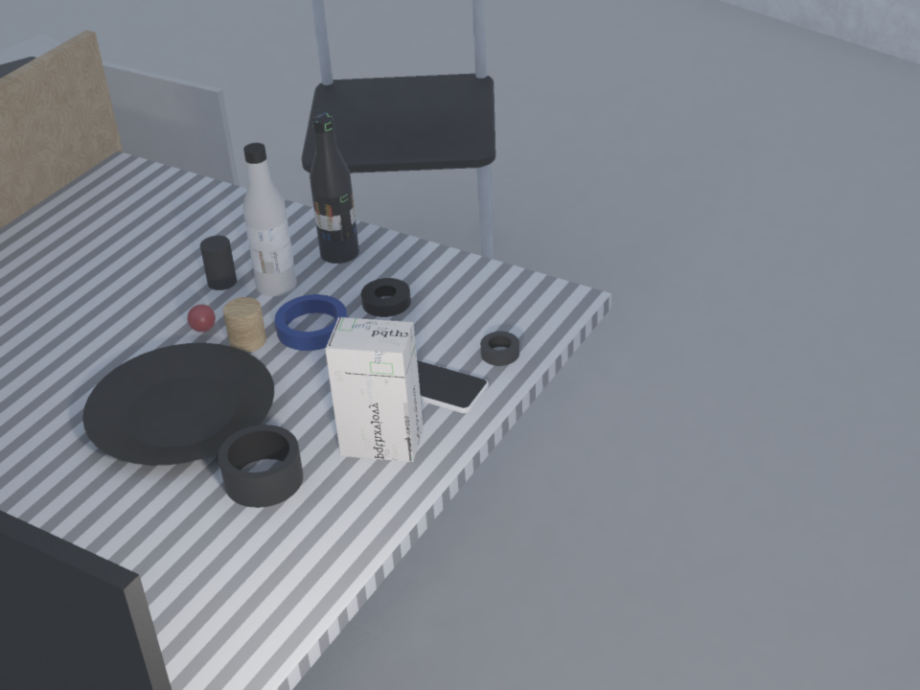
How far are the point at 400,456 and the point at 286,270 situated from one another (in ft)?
1.374

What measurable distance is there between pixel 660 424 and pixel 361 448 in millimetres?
1416

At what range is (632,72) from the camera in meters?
4.358

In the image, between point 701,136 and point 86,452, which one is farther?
point 701,136

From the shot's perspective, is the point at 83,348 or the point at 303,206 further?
the point at 303,206

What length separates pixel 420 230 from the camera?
3.693 m

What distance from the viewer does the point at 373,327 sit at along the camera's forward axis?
166.0 cm

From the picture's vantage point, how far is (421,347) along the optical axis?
1.907 m

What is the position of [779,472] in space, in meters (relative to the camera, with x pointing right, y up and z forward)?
(0.668, -0.267, 2.879)

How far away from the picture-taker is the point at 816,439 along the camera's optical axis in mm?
2955

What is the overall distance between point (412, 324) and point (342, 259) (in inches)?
17.56

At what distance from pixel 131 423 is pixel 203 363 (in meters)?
0.137

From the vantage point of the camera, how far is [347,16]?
15.776 feet

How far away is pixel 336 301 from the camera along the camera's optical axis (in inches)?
77.27

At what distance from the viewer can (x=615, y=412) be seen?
3.060m

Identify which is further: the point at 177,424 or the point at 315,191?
the point at 315,191

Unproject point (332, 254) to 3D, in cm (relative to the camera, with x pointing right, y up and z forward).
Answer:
(-19.2, 13.6, 207.3)

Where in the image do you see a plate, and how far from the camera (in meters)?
(177, 403), 1.830 meters
